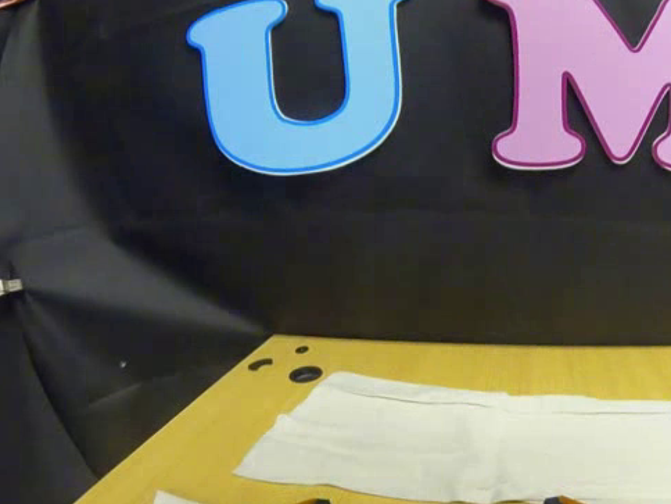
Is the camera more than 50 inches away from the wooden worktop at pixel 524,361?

no

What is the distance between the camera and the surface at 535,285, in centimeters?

around 55.3 centimeters

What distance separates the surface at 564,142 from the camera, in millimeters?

around 453 millimeters

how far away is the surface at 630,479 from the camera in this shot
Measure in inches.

around 11.8 inches

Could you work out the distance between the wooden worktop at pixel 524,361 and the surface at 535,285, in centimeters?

around 13.3 centimeters

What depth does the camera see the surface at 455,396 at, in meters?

around 0.510 meters

